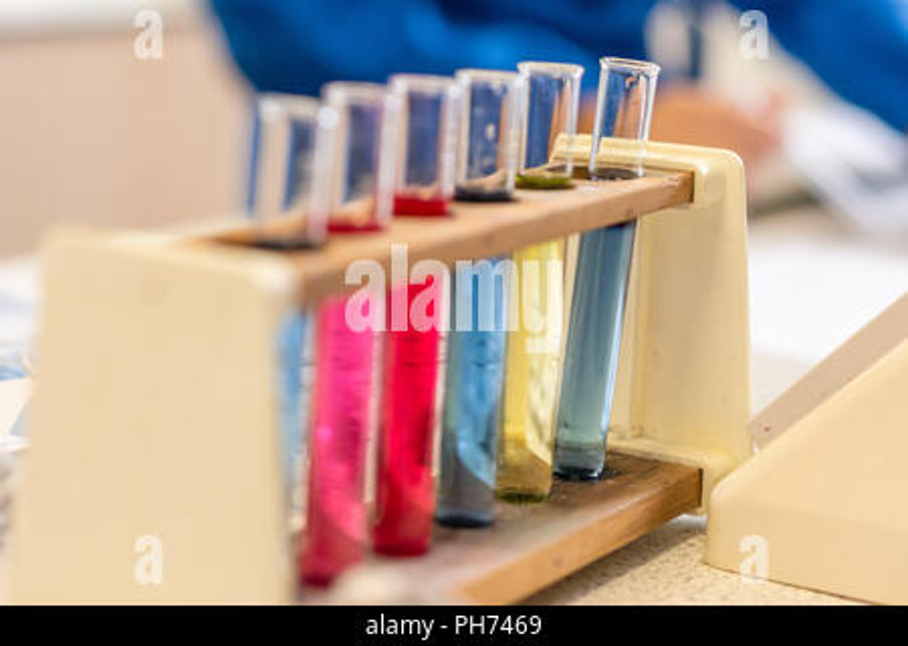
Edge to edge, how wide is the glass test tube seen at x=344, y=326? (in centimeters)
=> 1.6
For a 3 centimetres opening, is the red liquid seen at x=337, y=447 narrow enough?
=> yep
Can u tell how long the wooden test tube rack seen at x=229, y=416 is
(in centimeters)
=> 20.7
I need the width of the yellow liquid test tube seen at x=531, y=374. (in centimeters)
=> 1.8
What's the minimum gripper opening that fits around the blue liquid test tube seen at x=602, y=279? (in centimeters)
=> 1.7
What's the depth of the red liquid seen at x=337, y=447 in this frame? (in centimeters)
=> 68.4
